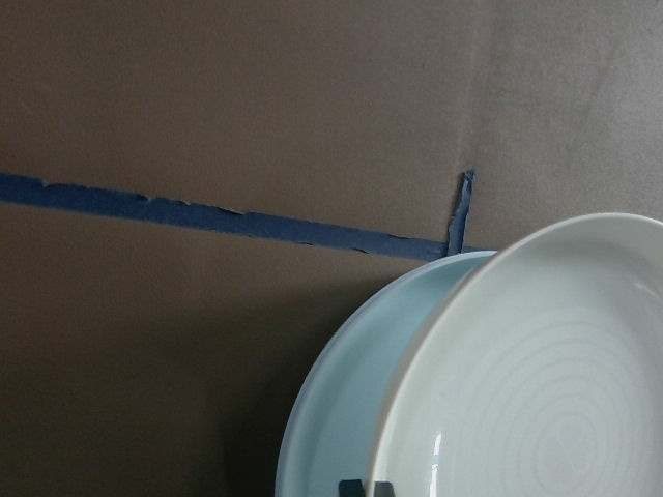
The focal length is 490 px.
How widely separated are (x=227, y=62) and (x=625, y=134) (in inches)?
8.41

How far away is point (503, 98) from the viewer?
0.772ft

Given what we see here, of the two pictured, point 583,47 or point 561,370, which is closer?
point 561,370

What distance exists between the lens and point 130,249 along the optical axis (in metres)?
0.18

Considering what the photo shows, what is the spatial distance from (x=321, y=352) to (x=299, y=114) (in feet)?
0.33

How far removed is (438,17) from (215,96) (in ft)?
0.36

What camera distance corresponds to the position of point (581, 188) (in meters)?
0.25

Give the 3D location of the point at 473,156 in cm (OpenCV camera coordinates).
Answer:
(6.8, -4.8, 23.1)

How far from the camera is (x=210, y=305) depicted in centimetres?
19.2

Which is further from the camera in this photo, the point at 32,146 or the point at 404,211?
the point at 404,211

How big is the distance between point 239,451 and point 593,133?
0.23 metres

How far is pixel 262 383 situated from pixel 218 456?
0.03 m

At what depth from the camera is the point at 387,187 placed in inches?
8.52

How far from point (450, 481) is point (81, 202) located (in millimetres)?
167

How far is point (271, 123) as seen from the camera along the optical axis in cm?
19.8

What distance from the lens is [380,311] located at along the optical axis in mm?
202

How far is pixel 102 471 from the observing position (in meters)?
0.18

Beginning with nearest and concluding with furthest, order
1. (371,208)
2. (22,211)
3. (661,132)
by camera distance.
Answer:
(22,211) < (371,208) < (661,132)

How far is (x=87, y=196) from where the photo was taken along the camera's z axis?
0.578 ft

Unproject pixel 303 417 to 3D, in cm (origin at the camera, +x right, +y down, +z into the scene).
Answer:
(-1.1, 6.5, 19.8)

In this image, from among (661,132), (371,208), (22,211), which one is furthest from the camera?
(661,132)

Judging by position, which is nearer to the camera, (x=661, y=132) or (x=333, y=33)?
(x=333, y=33)

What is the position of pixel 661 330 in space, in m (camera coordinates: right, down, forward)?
(0.138, 0.030, 0.202)
